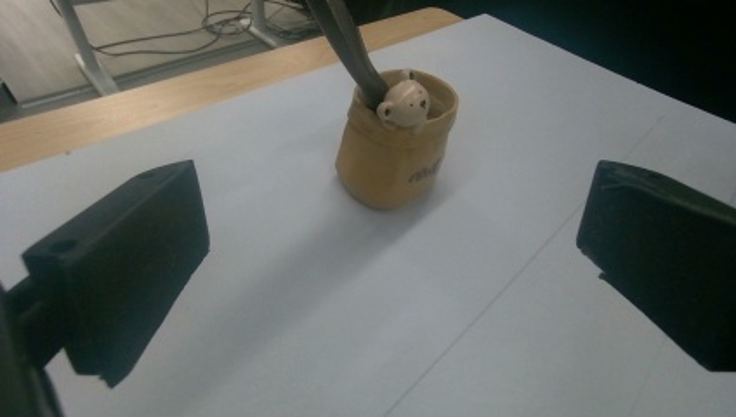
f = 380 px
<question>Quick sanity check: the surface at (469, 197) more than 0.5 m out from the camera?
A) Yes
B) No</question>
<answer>B</answer>
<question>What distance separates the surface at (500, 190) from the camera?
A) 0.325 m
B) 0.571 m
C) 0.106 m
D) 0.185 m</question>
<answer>A</answer>
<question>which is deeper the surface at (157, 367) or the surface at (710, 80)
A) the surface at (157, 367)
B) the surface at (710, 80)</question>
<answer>B</answer>
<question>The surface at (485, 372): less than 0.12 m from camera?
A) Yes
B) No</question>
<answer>B</answer>
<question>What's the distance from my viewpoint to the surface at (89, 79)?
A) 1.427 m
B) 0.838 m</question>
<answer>A</answer>
